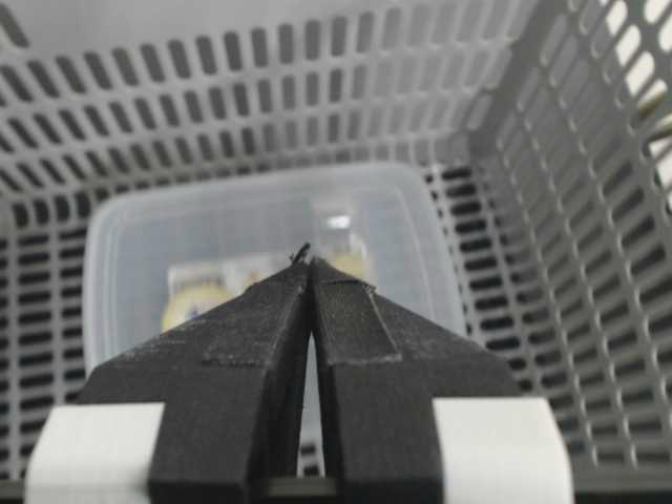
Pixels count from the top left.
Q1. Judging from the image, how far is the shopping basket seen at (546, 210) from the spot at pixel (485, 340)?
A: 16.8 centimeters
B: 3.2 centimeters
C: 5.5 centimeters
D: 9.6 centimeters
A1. D

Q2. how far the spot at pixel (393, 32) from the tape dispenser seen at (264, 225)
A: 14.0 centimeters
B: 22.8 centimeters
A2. A

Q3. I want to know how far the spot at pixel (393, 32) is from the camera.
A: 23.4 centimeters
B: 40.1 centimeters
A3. B

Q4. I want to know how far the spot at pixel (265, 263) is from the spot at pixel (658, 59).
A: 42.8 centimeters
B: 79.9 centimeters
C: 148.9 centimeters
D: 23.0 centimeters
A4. D

